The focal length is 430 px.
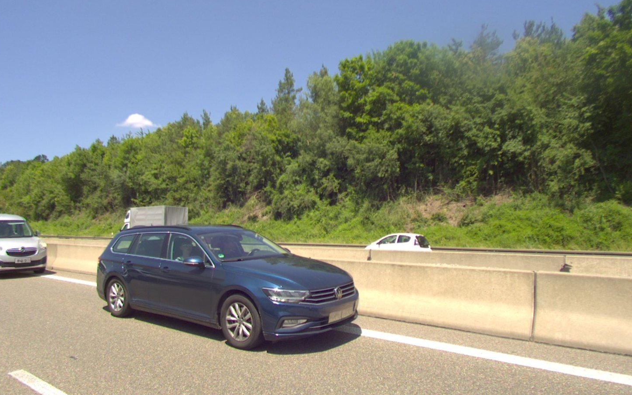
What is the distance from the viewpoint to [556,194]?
32.4m

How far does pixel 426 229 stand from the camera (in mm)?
34493

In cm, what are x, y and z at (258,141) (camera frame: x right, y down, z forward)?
(-625, -591, 4683)

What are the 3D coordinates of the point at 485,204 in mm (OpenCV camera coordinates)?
(12773, 529, 34429)

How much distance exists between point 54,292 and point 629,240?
98.1ft

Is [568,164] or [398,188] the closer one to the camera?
[568,164]

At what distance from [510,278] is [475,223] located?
28556 millimetres

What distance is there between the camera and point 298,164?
151ft

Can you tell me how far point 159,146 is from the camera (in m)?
66.4

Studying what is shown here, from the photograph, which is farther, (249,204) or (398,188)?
(249,204)

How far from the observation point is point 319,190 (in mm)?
42990

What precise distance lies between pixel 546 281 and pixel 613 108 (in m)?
31.6

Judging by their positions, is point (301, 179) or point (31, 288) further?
point (301, 179)

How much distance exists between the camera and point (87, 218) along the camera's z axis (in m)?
69.9

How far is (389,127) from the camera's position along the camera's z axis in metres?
40.2

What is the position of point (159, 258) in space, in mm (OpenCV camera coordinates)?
(-2231, 844, 5965)

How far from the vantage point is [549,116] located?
33.6 metres

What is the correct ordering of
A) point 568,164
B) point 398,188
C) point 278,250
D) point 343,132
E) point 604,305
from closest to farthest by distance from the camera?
point 604,305 → point 278,250 → point 568,164 → point 398,188 → point 343,132

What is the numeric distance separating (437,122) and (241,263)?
111ft

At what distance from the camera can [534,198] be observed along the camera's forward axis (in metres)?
32.8

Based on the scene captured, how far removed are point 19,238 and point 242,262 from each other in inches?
404

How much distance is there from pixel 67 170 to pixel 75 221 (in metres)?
10.1

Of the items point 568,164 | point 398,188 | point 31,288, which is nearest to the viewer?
point 31,288
